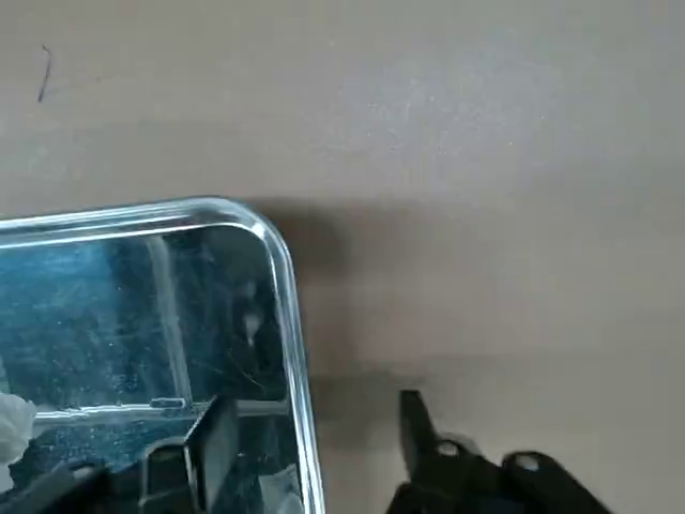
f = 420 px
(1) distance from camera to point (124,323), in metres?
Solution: 0.165
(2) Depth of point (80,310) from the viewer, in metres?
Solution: 0.164
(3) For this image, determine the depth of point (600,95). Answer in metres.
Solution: 0.150
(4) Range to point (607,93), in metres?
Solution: 0.150
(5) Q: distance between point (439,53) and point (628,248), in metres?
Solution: 0.104
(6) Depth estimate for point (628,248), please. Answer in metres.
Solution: 0.159
